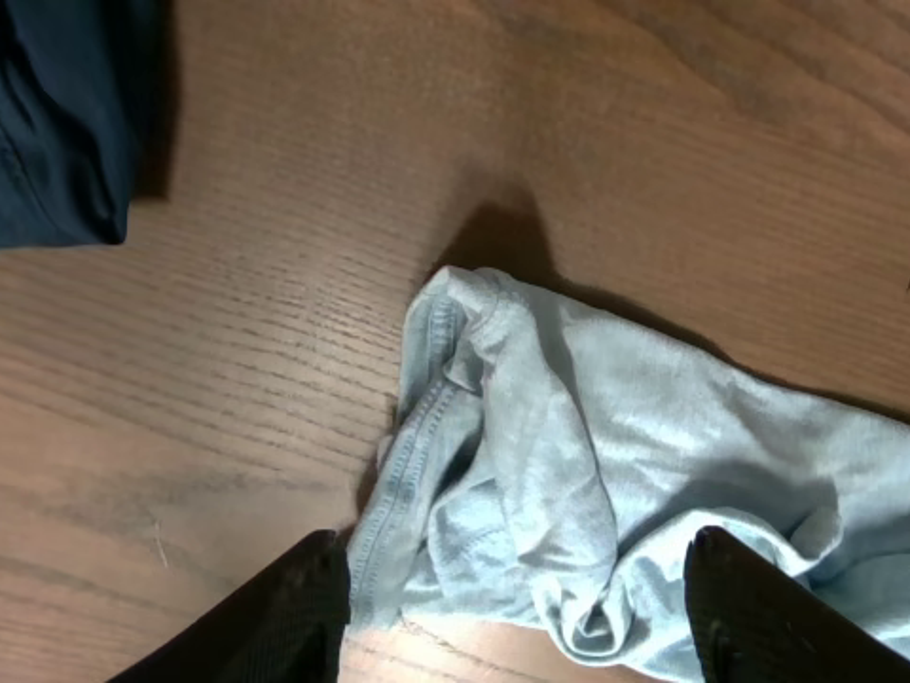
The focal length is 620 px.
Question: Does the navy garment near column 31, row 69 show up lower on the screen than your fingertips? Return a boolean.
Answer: False.

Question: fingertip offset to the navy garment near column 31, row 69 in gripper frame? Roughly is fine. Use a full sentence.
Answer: My fingers reach the navy garment near column 31, row 69 once I move 5 in left, 3 in up and 4 in forward.

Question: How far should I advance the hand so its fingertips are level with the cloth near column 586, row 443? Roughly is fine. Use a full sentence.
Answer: Along the gripper's pointing direction, the cloth near column 586, row 443 lies ahead of the fingertips by 5 in.

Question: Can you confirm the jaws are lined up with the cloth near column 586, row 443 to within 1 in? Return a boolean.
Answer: false

